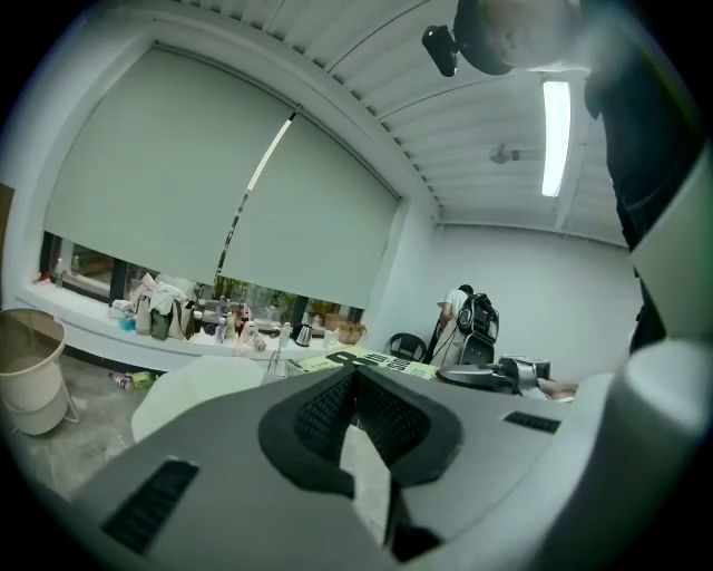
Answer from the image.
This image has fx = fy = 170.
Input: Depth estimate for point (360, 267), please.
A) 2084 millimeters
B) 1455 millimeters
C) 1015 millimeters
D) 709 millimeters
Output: A)
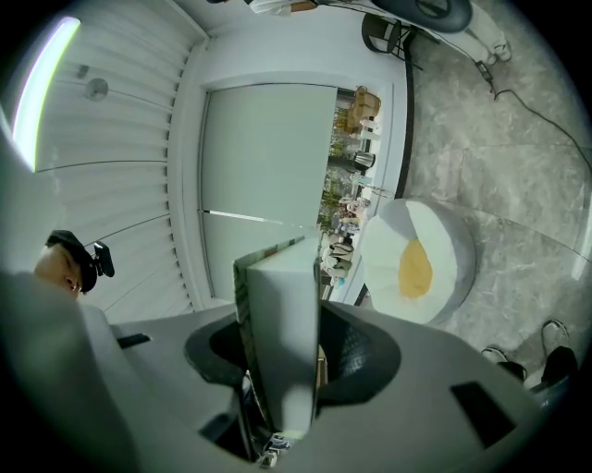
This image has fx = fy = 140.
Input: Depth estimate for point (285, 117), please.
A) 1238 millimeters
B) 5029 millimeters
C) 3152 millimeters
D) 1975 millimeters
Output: A)
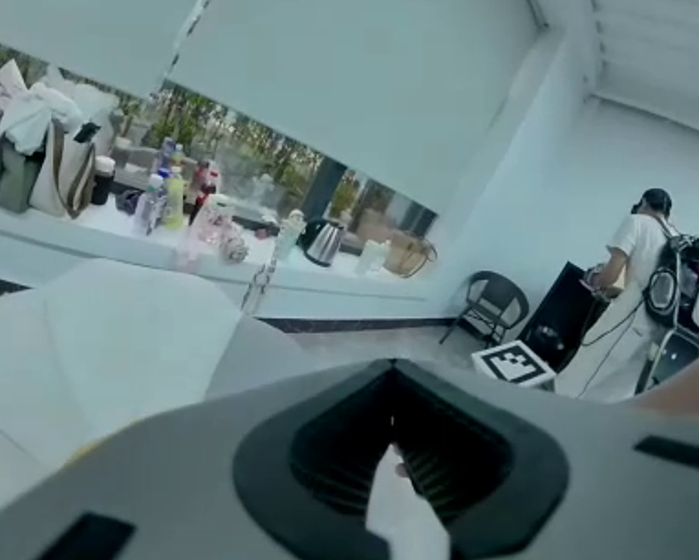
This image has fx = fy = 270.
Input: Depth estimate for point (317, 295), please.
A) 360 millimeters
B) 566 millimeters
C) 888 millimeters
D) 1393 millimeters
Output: D)
